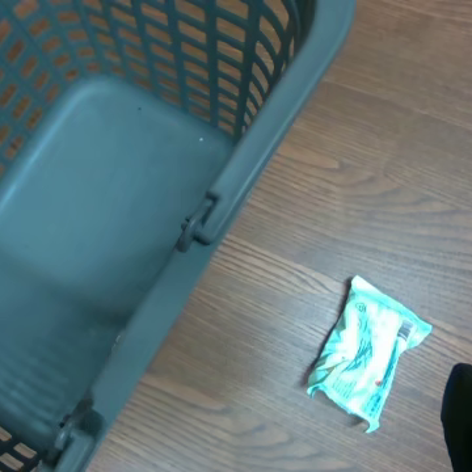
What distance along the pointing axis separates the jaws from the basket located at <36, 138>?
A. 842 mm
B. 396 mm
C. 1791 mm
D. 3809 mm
B
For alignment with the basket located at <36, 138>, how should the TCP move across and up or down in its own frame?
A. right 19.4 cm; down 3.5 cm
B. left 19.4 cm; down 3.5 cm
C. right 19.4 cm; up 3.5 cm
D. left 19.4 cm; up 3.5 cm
B
